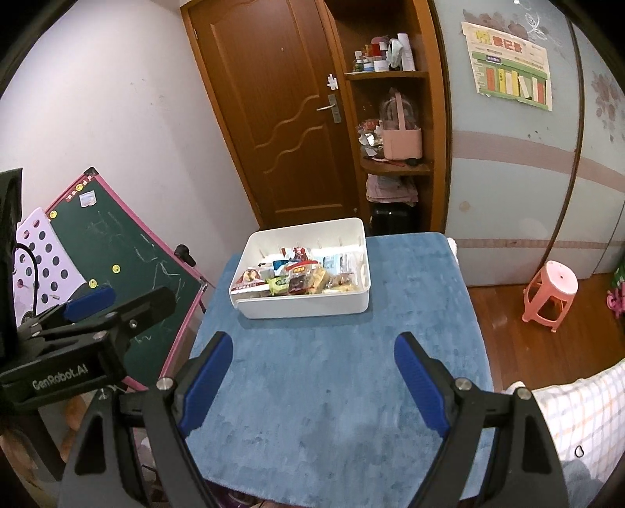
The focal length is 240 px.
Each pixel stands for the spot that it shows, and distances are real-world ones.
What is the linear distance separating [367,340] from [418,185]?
94.6cm

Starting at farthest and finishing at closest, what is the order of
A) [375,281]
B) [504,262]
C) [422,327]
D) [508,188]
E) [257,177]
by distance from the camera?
1. [257,177]
2. [504,262]
3. [508,188]
4. [375,281]
5. [422,327]

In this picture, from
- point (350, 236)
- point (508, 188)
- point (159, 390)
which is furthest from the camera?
point (508, 188)

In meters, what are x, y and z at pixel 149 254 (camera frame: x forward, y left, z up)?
(0.717, 0.589, 0.054)

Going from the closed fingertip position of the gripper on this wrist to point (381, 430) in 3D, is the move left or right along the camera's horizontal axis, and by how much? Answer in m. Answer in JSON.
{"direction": "right", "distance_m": 0.113}

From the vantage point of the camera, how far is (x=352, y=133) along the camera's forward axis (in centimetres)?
128.8

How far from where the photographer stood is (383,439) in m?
0.31

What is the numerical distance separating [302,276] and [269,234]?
0.21 m

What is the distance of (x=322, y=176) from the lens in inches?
61.94

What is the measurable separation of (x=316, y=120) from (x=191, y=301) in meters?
1.24

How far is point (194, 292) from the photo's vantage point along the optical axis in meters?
0.85

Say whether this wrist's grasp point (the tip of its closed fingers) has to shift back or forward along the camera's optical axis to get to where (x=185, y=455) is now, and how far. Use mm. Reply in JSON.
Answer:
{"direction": "back", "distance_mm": 82}

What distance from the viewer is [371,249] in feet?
2.07

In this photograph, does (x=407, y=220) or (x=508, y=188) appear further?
(x=407, y=220)

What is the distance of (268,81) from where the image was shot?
1112mm

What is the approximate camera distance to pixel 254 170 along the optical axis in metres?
1.62

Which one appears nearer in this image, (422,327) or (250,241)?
(422,327)

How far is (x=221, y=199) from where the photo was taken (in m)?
1.46

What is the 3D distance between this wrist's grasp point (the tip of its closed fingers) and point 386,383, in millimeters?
331

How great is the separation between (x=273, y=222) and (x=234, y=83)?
1.15m

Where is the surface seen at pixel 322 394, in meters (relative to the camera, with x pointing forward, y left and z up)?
(0.397, -0.017, -0.230)

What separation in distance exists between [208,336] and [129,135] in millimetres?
974

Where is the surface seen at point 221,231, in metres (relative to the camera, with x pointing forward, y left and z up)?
(1.474, 0.598, 0.248)

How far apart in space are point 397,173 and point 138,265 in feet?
3.44

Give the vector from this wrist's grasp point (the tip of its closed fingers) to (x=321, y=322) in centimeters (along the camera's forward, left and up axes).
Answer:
(38.0, -1.8, -8.0)

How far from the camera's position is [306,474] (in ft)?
0.95

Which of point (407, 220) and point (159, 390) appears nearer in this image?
point (159, 390)
